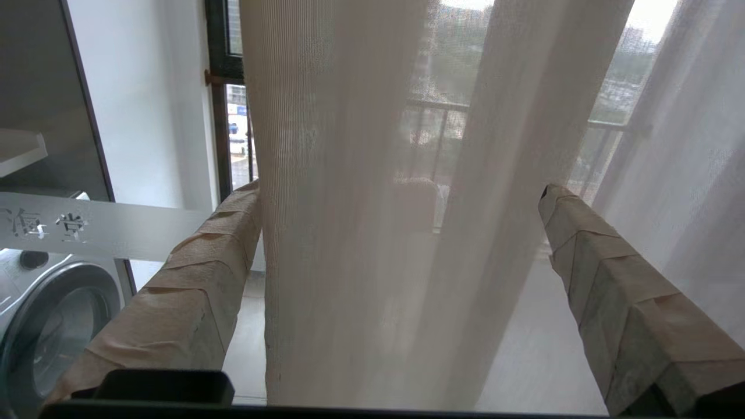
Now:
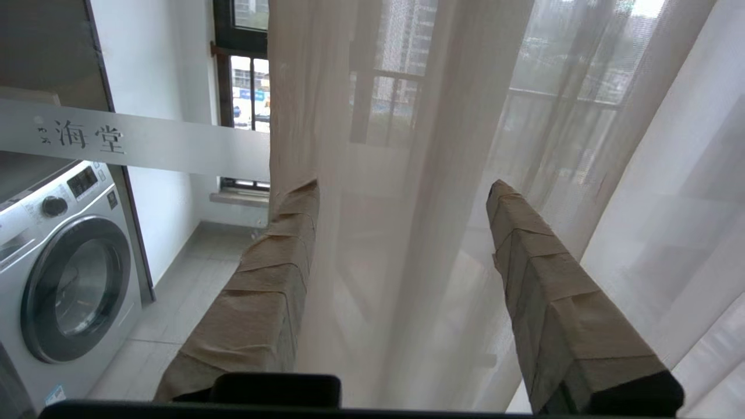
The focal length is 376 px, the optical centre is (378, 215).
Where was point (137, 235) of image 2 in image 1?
[128, 277]
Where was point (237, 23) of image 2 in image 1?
[233, 51]
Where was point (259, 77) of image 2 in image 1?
hidden
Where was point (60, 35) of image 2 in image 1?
[43, 73]
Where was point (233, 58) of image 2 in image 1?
[228, 86]
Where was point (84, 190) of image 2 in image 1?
hidden
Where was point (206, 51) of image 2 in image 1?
[201, 80]
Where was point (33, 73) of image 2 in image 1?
[14, 113]
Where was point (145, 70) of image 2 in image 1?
[136, 104]
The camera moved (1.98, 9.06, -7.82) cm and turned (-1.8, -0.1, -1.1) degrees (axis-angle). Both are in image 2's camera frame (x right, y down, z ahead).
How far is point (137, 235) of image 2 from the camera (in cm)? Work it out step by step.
Match in image 1: (128, 277)
Lens distortion: small
Without the rotation = (128, 277) rotated by (1.8, 0.1, 1.1) degrees = (129, 260)
Parallax in y = 260 − 235 = 25 px
Pixels from centre = 260 − 215 = 45 px
Depth = (focal length × move down − pixels from centre × move ahead) / parallax = (376 × 9.06 − 45 × (-7.82)) / 25 = (3406.56 − (-351.9)) / 25 = 3758.46 / 25 = 150.3 cm
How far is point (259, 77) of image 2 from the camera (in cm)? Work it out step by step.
Match in image 1: hidden, so can't triangulate
Depth by eye ≈ 185.7 cm
